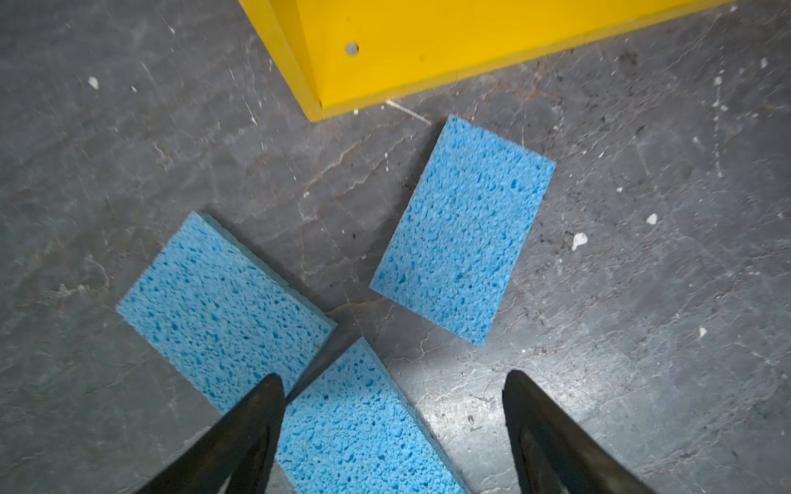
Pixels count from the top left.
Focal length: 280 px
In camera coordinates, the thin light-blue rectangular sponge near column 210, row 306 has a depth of 0.178 m.
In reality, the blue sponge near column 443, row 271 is 0.075 m wide.
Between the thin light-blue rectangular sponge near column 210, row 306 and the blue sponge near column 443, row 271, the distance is 0.151 m.
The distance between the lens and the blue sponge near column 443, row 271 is 0.174 m.
